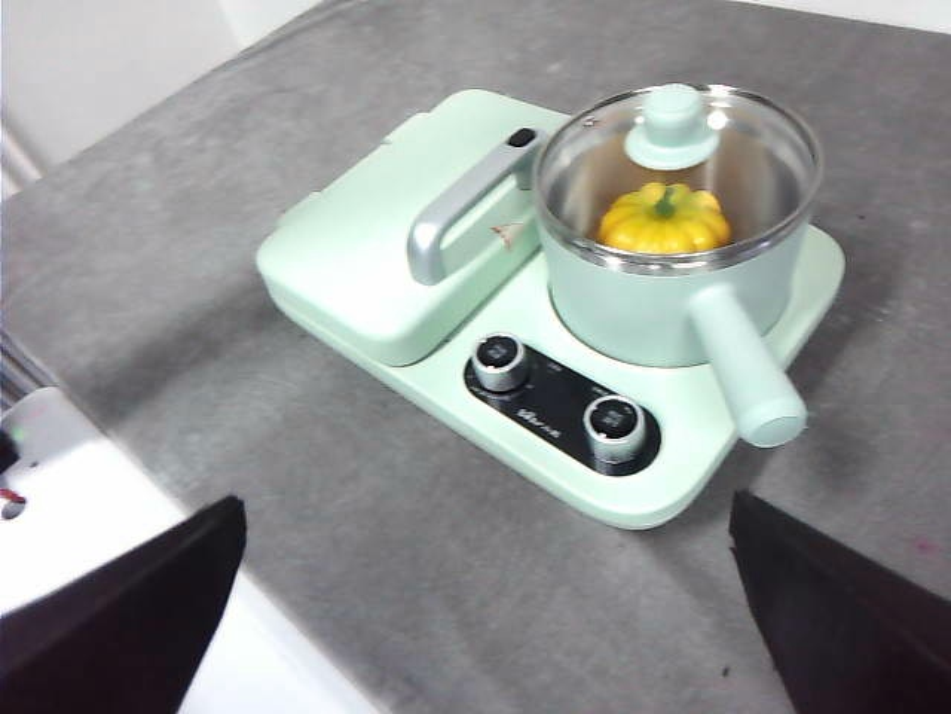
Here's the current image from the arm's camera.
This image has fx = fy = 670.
(1) Is the gripper's fingertip position past the lid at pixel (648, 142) after moving 6 inches forward?
Solution: no
(2) gripper needs to avoid the lid — move left or right?
Solution: left
(3) Is it true that advancing the gripper 8 inches would make its fingertips undershoot the pumpkin?
Solution: yes
